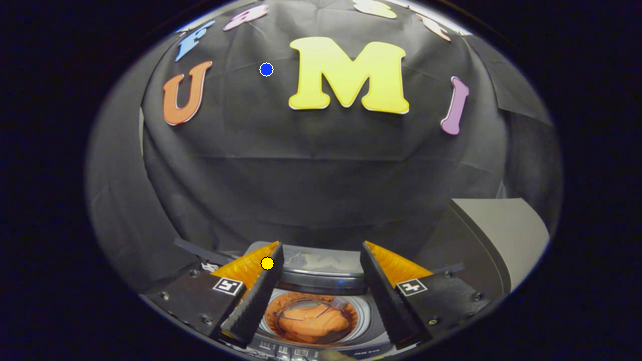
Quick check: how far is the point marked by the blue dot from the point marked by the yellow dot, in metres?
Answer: About 0.436 meters.
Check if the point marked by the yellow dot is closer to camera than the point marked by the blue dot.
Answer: Yes.
